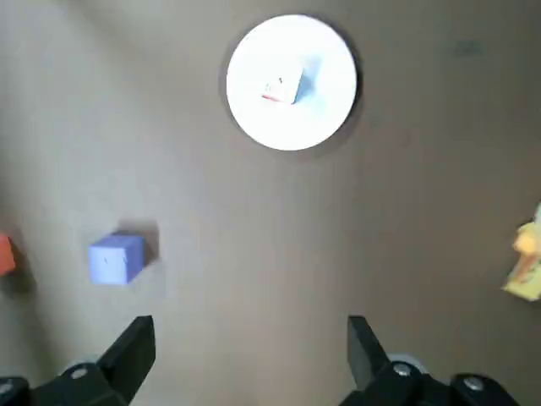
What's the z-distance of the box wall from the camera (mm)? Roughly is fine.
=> I don't see the box wall anywhere in the frame.
Does pixel (431, 125) fall at a range of less than 920 millimeters from the camera?
=> yes
Range to the white plate (mm)? Roughly is fine.
=> 476 millimeters
How far back from the lens is the small cube at (283, 82) (mm)? Roughly is fine.
=> 437 millimeters
